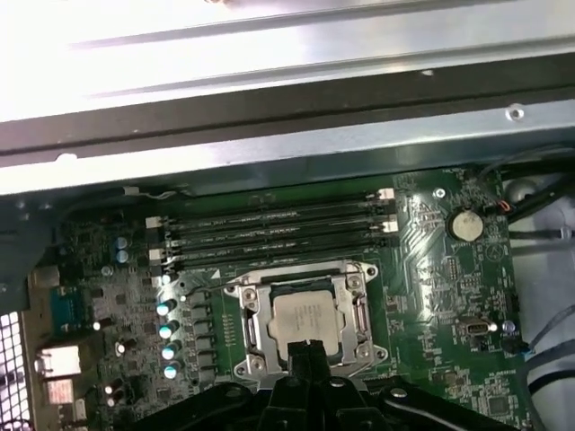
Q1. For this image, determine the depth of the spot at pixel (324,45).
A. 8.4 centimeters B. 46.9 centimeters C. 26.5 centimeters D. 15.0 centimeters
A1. C

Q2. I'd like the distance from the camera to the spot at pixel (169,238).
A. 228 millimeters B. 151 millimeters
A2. A

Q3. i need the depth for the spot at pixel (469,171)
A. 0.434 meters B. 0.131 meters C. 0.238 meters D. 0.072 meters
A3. C

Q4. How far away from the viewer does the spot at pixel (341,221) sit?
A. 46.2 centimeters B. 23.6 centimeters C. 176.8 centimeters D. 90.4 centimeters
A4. B

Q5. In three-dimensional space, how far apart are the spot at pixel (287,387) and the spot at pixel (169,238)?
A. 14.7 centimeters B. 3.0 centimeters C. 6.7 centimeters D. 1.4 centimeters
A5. A

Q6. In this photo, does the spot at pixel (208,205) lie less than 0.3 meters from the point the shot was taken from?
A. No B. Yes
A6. B

